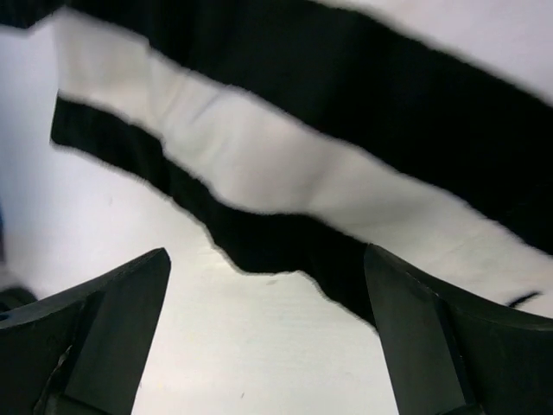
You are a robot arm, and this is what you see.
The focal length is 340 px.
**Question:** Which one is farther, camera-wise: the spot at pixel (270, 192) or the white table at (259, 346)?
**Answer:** the white table at (259, 346)

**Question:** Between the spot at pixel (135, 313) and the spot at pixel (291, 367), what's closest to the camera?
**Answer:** the spot at pixel (135, 313)

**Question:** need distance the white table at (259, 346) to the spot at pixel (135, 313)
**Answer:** approx. 17.7 cm

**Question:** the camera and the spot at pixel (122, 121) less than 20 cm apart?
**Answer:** nope

